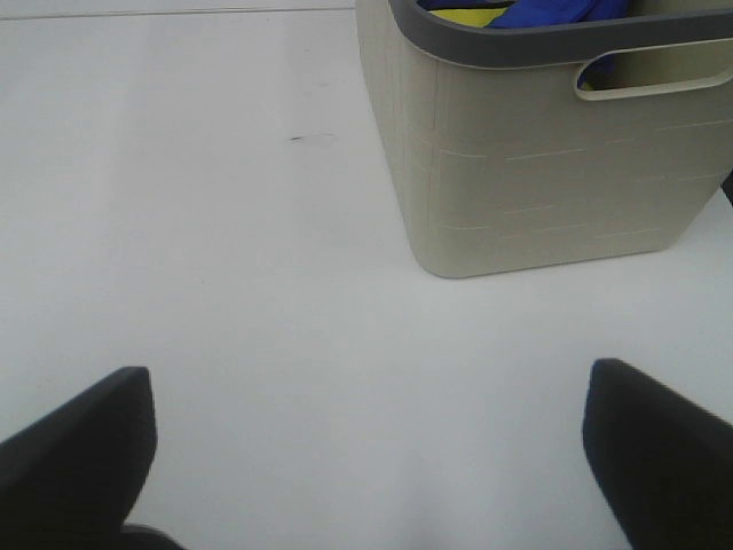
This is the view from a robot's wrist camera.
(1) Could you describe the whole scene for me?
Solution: A beige container with a dark grey rim sits on a plain white surface, with blue and yellow material visible inside it. Dark, blurry parts of the gripper show at the lower left and right corners. The rest of the surface is mostly empty.
(2) How much farther off is the point at (588, 213) than the beige basket at pixel (538, 160) in metres?
Solution: 0.053
(3) Can you tell if the point at (671, 447) is closer to the camera than the point at (337, 397)? Answer yes or no.
Solution: yes
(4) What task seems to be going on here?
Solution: The gripper's task isn't clear from this photo, though it may be about to take something out of the container or put something in.
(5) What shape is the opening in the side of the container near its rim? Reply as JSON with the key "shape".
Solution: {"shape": "elongated slot with rounded ends"}
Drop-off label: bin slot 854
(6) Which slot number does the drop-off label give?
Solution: The drop-off label gives slot number 854.
(7) I want to know how far the point at (552, 165) is from the camera. Report lengths in metres.
Solution: 0.348
